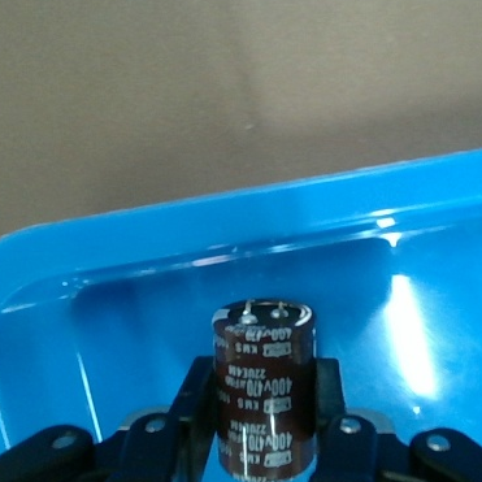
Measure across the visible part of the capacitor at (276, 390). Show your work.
Physical span ≈ 2.7 cm
Endpoints: (216, 392), (314, 390)
Span in pixels = √((314 - 216)² + (392 - 390)²) = 98 px
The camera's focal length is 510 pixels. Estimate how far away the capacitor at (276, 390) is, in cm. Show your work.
Depth = focal length · physical span / span in pixels = 510 · 2.7 / 98 = 14.1 cm
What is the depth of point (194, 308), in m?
0.167
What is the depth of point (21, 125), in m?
0.160
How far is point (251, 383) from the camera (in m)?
0.133
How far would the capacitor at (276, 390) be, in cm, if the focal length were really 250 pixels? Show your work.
Depth = focal length · physical span / span in pixels = 250 · 2.7 / 98 = 6.9 cm
